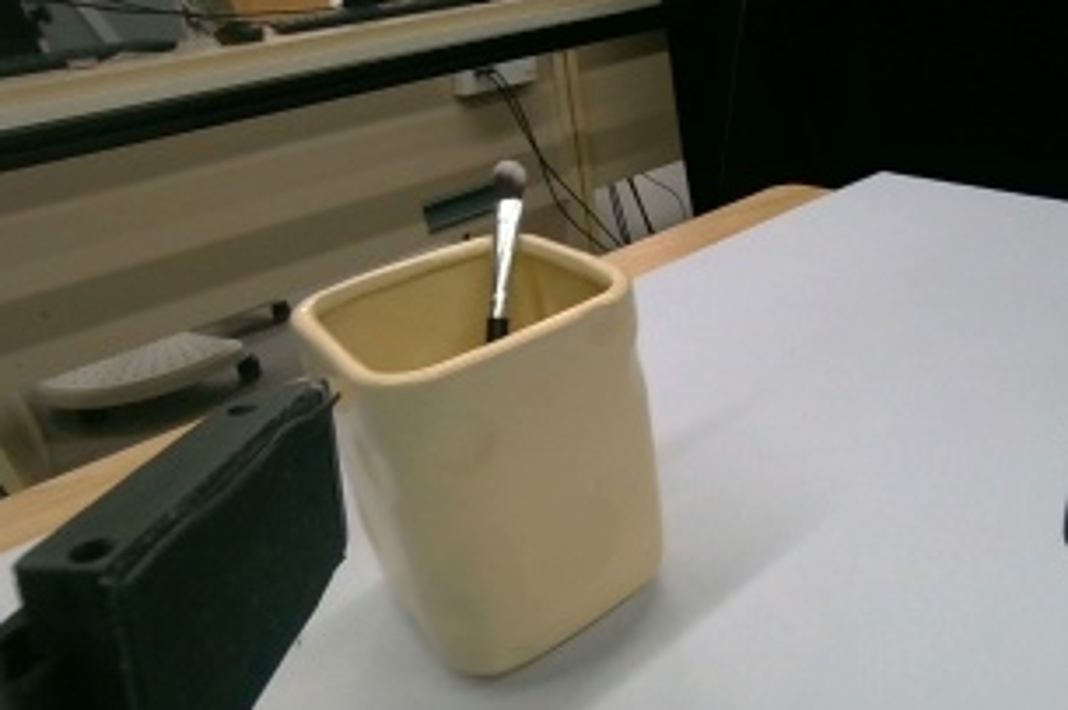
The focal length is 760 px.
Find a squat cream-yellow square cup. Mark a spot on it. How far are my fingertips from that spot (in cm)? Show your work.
Where the fingertips would meet: pixel (685, 410), depth ≈ 11.4 cm
Squat cream-yellow square cup: pixel (491, 431), depth ≈ 19.0 cm
Ahead = object depth − fingertip depth = 19.0 − 11.4 = 7.6 cm
Right of the fingertips ≈ -4.2 cm
Down from the fingertips ≈ 1.0 cm
Distance = √(ahead² + right² + down²) = √(7.6² + (-4.2)² + 1.0²) = 8.7 cm
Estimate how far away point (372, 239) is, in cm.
146.4
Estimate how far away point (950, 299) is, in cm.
41.8
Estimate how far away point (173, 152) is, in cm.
119.7
